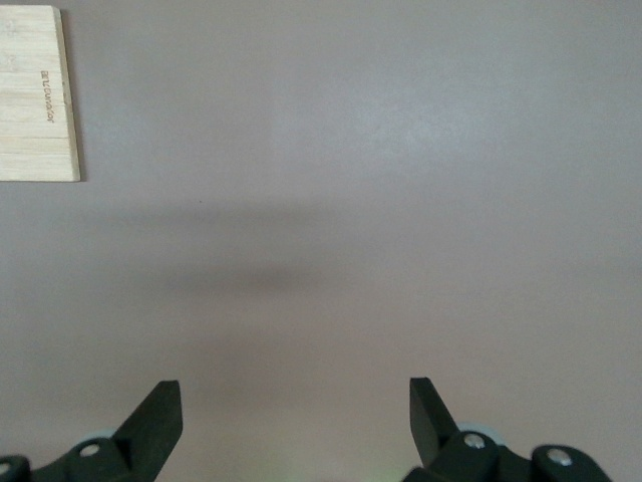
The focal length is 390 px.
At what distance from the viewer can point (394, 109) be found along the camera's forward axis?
546 mm

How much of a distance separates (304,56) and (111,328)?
524mm

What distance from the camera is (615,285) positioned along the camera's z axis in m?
0.579

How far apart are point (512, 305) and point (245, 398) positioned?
45.5 centimetres

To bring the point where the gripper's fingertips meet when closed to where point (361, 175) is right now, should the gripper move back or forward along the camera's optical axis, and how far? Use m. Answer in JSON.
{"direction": "forward", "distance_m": 0.403}

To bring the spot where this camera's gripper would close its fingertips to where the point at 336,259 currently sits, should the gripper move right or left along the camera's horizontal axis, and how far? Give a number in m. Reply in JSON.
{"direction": "right", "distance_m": 0.031}

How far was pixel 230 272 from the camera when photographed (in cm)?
60.7

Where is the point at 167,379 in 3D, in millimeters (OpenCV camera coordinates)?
(-263, 229, 649)

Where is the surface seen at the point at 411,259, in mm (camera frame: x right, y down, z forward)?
(133, 26, 588)

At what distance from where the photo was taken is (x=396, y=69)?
0.535 m

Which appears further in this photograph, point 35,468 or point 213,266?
point 35,468

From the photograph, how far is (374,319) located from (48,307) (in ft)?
1.754

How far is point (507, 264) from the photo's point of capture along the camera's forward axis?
58.1 cm

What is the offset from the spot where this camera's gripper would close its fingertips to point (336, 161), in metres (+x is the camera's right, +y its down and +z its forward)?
(0.030, -0.178, 0.401)

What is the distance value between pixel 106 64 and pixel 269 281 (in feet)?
1.294

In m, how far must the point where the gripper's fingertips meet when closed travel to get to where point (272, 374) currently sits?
0.504

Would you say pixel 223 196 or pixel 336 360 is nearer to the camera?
pixel 223 196

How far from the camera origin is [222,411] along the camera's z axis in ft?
2.151

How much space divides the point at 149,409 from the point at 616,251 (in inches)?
25.94

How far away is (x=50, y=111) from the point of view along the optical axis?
56.3 centimetres

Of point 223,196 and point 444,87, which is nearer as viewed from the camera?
point 444,87

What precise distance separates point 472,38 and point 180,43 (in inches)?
15.98

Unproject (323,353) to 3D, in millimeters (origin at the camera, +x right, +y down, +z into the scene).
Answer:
(0, 179, 625)

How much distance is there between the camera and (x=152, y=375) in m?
0.649

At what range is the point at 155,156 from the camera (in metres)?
0.577
